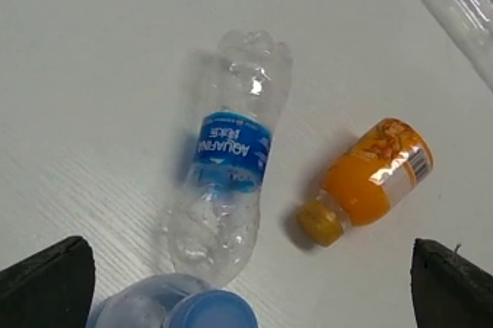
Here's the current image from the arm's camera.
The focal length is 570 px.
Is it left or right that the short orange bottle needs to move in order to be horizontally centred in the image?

Left.

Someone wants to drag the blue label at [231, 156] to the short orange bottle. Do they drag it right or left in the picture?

Right.

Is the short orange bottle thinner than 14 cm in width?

Yes.

